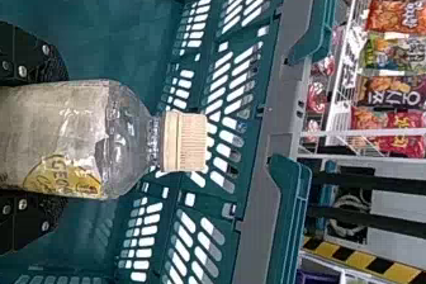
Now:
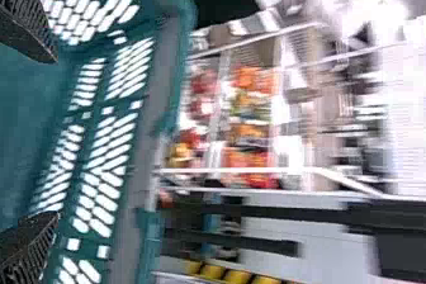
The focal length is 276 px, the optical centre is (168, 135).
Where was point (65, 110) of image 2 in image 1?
[170, 57]
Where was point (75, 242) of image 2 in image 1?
[192, 198]
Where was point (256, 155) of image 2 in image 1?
[398, 115]
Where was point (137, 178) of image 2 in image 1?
[273, 119]
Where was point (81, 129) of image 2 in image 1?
[192, 74]
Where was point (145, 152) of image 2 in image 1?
[283, 85]
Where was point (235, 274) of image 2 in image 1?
[359, 256]
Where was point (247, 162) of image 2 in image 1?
[385, 124]
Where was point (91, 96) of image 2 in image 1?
[200, 36]
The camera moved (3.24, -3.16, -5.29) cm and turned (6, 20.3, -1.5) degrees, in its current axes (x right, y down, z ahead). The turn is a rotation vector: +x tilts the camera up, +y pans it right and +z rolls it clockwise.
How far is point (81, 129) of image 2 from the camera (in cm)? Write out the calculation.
Same point in image 1: (192, 74)
Lens distortion: small
Corrected for the turn = (192, 74) rotated by (-6, -20.3, 1.5) degrees = (94, 102)
Shift in y = 102 - 129 = -27 px
Pixels from centre = 102 - 135 = -33 px
Depth = (focal length * move down - pixels from centre * move ahead) / shift = (276 * (-3.16) - (-33) * (-5.29)) / (-27) = (-872.16 - 174.57) / (-27) = -1046.73 / (-27) = 38.8 cm
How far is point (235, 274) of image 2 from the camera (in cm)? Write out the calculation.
Same point in image 1: (359, 256)
Lens distortion: small
Corrected for the turn = (359, 256) rotated by (-6, -20.3, 1.5) degrees = (241, 273)
Shift in x = 241 - 235 = 6 px, too small to triangulate
Depth by eye ~ 184.3 cm
